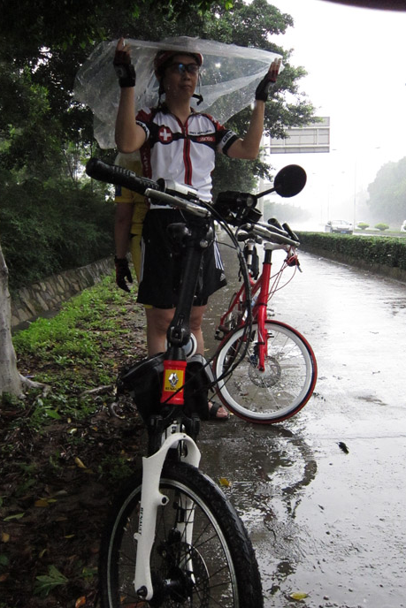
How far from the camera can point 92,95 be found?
330 centimetres

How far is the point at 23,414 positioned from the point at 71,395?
1.79 ft

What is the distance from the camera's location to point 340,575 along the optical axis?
2218 mm

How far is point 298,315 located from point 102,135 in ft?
16.3

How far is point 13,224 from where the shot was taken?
310 inches

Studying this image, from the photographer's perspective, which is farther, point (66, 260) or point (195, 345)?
point (66, 260)

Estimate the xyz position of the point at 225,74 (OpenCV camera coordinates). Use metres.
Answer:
(0.14, -1.37, 3.43)

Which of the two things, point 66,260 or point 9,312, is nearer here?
point 9,312

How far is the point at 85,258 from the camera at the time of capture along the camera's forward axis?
38.1ft

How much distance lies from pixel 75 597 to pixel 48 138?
13.3m

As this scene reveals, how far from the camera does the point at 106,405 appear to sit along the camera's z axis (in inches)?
159

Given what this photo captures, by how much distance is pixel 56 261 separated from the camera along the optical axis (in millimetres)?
9573

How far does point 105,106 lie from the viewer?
3.31 m

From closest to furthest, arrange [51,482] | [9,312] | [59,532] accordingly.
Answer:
1. [59,532]
2. [51,482]
3. [9,312]

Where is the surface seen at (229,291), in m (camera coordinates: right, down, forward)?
(0.47, -0.23, 10.29)

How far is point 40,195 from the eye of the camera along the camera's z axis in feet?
35.5

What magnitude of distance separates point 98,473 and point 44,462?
335 millimetres

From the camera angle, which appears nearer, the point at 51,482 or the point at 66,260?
the point at 51,482

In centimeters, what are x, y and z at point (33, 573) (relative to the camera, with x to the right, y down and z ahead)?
(-66, 104, 222)

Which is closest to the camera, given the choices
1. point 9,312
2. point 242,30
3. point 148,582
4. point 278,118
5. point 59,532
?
point 148,582

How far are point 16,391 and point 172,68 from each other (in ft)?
7.46

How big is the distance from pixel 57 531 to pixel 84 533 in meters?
0.13

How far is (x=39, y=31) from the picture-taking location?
3.92 metres
